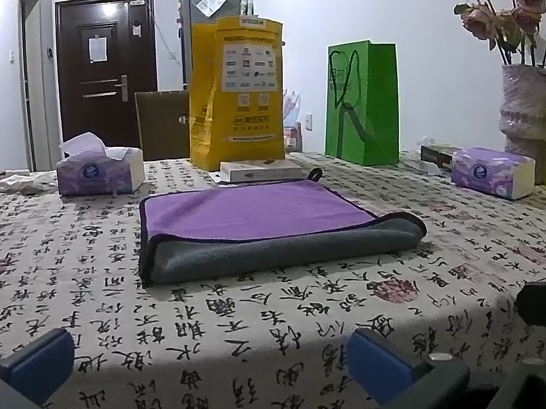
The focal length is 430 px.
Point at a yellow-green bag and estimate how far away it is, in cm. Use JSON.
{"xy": [235, 89], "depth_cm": 80.0}
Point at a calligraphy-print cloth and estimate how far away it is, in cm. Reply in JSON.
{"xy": [238, 361], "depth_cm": 27.0}
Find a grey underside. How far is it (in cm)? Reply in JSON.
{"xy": [177, 260], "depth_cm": 37.9}
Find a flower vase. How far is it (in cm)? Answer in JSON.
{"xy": [529, 89], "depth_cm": 63.7}
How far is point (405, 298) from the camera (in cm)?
32.4
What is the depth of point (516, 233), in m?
0.45
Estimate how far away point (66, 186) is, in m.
0.70
